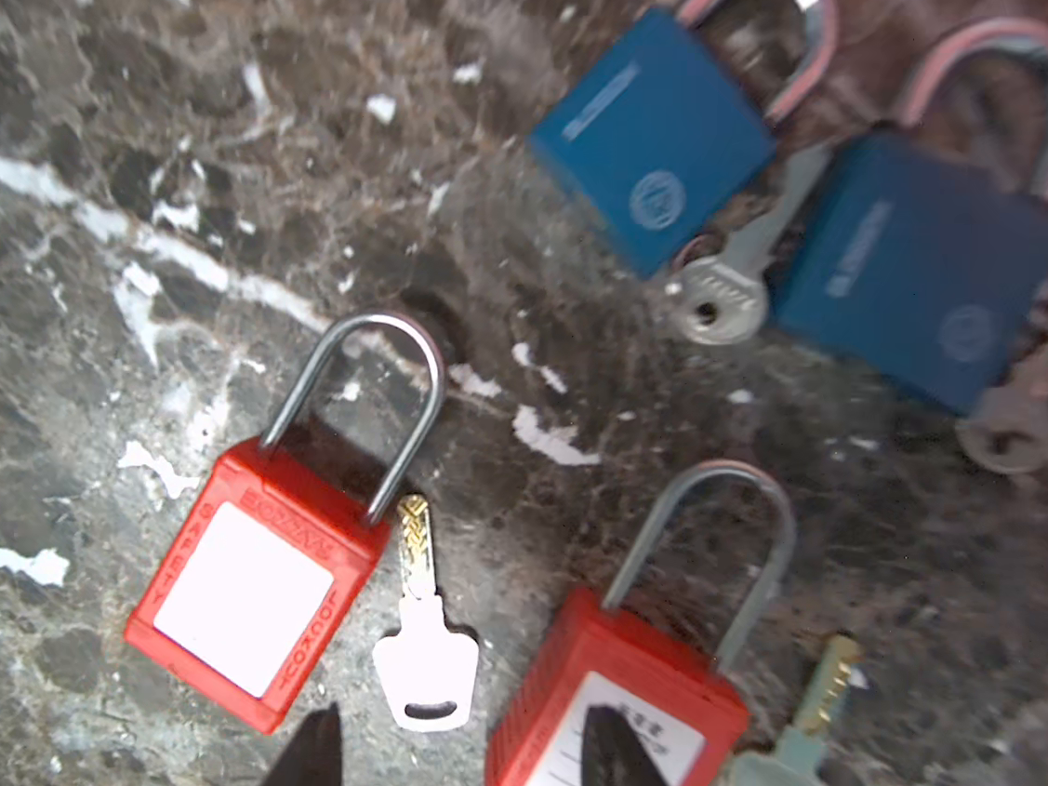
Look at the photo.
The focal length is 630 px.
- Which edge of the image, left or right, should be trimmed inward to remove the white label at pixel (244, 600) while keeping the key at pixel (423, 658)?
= left
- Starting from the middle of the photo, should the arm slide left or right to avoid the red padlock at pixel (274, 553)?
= right
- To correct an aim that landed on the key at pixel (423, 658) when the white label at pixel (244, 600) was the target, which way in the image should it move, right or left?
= left
